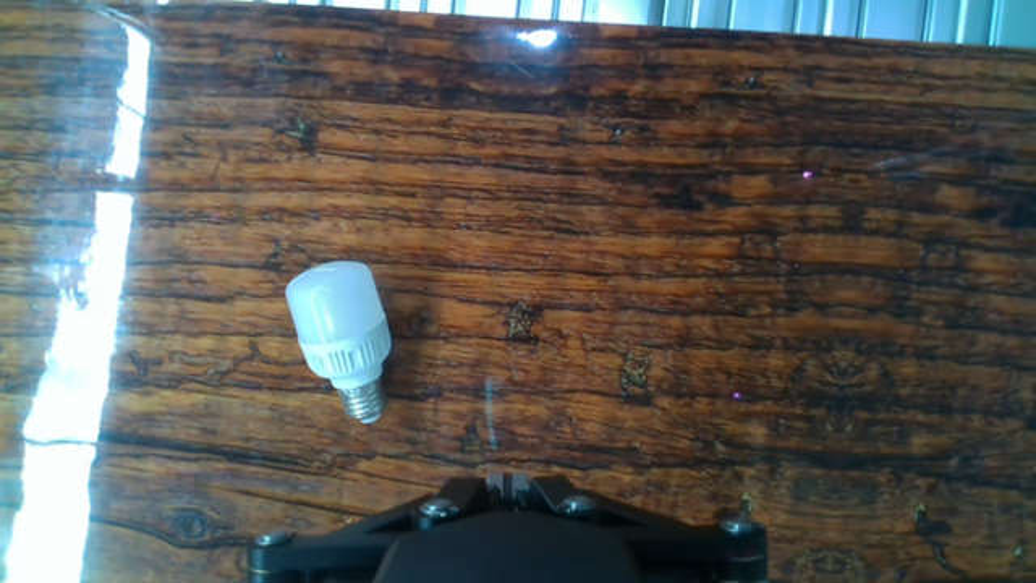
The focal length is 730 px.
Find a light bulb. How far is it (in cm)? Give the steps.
Position in the image: (335, 308)
Edge pixels: (321, 266), (373, 421)
Size in the image = sqrt((373 - 321)^2 + (421 - 266)^2) = 163 px
Actual size ≈ 9.7 cm
Distance from the camera = focal length * actual size / size in the image = 730 * 9.7 / 163 = 43.4 cm
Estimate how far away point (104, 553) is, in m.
0.451
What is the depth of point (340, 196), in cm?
44.7
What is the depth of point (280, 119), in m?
0.447
